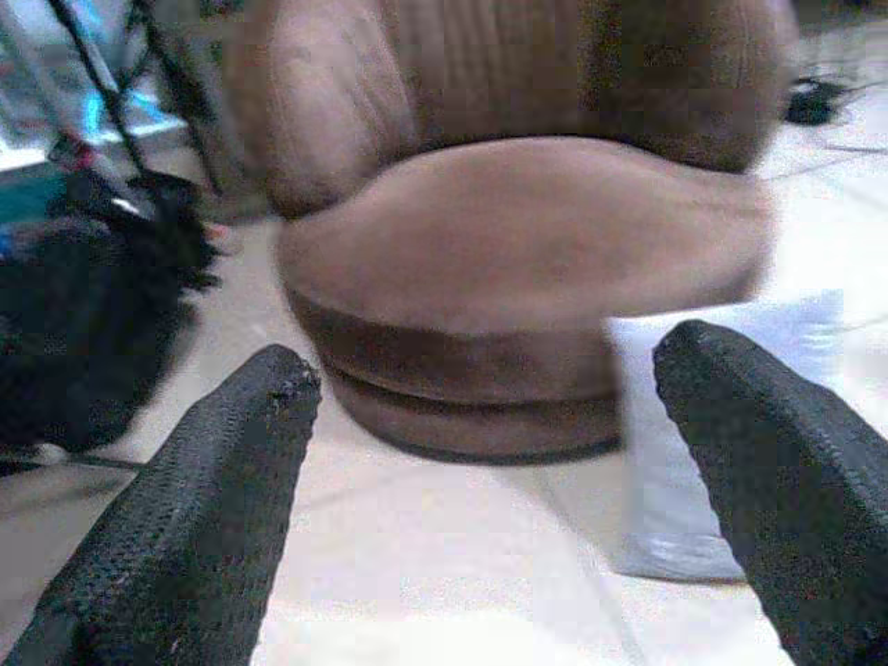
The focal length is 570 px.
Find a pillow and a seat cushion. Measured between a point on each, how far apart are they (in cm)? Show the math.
Pillow: pixel (673, 540), depth ≈ 74.4 cm
Seat cushion: pixel (464, 280), depth ≈ 74.0 cm
Gap across the image ≈ 43.9 cm
Depth gap = 74.4 − 74.0 = 0.4 cm
Distance = √(gap across the image² + depth gap²) = √(43.9² + 0.4²) = 43.9 cm
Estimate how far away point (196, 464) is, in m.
0.07
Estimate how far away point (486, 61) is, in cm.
99.9
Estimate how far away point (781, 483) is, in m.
0.07
